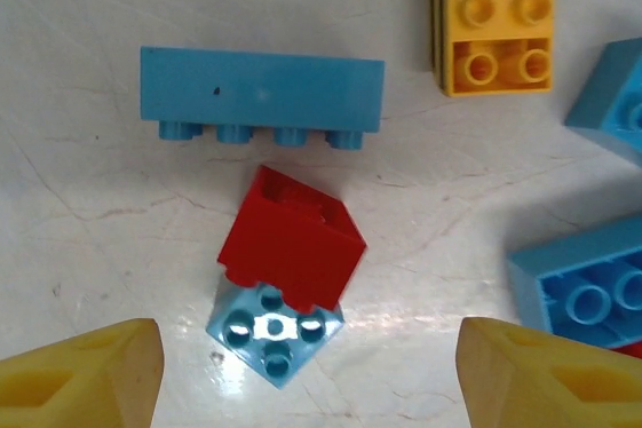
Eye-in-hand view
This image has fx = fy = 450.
Operator: Please say if the long blue brick at (262,92) is on the left or right of the tool.
1. right
2. left
Robot: 2. left
Operator: how far should the hand go to the side and up or down to be in front of the red brick at (291,242)
Give it in cm. Roughly is fine.
Robot: left by 0 centimetres, then up by 1 centimetre
Operator: Distance from the jaw tips to the red brick at (291,242) along the approach axis? Give it in cm. Roughly is fine.
Robot: 2 centimetres
Operator: How far do I shift left or right to line up with the small blue brick at (275,330)? Give it in cm. Roughly is fine.
Robot: left by 1 centimetre
